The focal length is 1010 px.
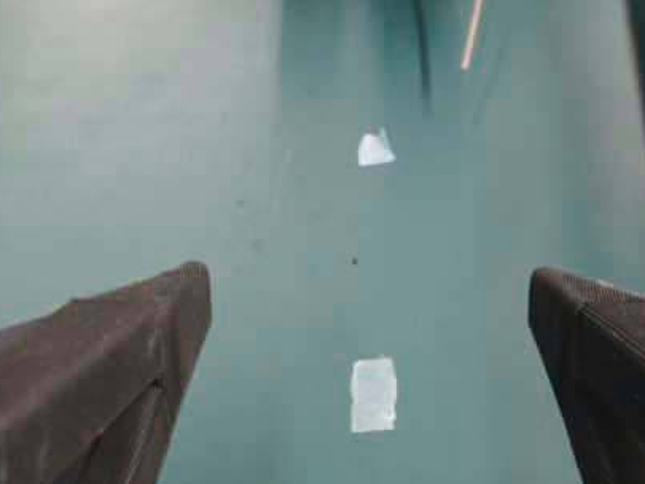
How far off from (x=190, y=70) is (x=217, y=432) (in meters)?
0.109

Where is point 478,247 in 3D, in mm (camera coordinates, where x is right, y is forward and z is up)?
(39, 251, -1)

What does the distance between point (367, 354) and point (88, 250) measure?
0.073 meters

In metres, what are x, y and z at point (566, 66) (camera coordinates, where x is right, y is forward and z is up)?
(0.069, 0.287, 0.050)

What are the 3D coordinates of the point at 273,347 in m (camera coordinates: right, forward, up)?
(-0.011, 0.233, -0.024)

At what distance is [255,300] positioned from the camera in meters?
0.241

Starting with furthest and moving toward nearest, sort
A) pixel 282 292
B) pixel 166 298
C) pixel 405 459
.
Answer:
pixel 282 292 → pixel 405 459 → pixel 166 298

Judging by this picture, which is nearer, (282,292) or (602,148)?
(282,292)

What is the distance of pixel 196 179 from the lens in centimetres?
26.1

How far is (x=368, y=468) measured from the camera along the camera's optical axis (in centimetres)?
21.7

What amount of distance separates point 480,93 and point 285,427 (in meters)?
0.113

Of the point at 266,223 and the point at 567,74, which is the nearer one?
the point at 266,223

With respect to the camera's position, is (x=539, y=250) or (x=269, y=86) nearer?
(x=539, y=250)

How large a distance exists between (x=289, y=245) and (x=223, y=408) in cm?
4.6

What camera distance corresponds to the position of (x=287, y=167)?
26.4cm

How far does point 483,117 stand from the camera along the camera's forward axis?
276 millimetres

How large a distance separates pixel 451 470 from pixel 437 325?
3.6 cm

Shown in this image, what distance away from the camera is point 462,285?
0.244 m

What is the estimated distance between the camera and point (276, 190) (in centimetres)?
25.9

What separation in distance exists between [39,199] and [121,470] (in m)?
0.144

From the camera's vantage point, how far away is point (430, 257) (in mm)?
249

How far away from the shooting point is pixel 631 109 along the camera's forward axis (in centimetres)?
27.8

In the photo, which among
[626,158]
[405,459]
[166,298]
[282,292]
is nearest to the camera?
[166,298]
